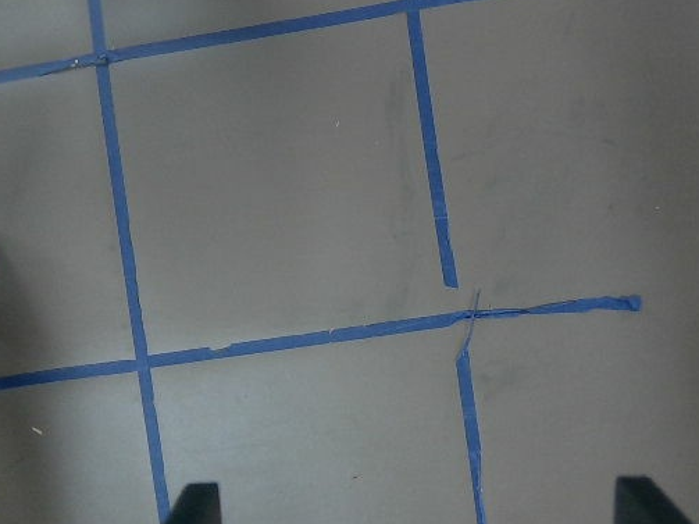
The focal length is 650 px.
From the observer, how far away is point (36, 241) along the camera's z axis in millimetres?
511

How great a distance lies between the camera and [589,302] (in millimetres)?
475

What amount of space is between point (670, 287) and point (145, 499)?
431 millimetres

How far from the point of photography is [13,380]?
0.52 metres

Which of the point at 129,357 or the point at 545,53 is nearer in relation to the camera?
the point at 545,53

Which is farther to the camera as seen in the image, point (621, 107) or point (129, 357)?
point (129, 357)

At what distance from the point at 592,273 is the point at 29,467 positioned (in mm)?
461

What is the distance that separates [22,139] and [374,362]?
12.78 inches

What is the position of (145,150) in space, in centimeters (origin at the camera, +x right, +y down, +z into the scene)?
(-15.8, -8.6, 50.2)

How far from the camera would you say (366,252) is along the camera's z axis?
0.49 metres

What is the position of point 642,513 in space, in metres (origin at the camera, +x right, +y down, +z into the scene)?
(0.059, 0.051, 0.128)

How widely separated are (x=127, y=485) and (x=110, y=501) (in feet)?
0.06

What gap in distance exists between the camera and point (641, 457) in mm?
474

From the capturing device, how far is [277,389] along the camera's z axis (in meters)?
0.50

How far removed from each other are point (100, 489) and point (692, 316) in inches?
18.53

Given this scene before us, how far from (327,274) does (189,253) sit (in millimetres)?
108

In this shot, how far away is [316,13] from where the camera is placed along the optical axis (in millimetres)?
489

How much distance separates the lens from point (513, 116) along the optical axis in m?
0.48

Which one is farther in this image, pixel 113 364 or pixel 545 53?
pixel 113 364

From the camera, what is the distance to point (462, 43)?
0.48 m

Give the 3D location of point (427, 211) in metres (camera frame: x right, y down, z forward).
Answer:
(0.059, -0.038, 0.485)
